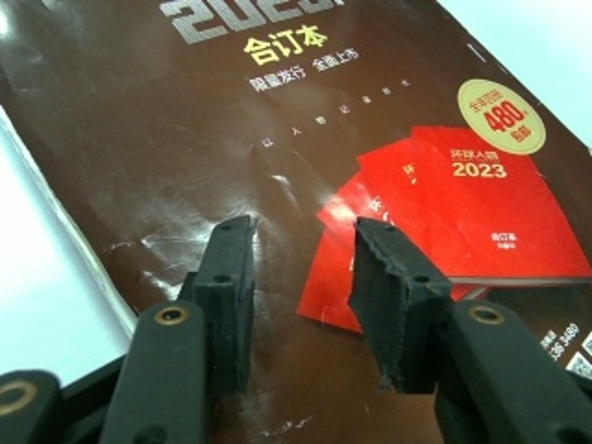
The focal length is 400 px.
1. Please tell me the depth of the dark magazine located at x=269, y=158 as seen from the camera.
13.3 cm
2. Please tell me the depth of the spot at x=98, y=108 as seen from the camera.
12.0 cm
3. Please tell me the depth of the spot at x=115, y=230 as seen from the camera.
10.5 cm
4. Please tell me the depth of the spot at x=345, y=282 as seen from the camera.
11.1 cm
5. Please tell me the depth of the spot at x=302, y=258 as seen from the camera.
11.8 cm
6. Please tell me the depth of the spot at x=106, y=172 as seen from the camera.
11.1 cm
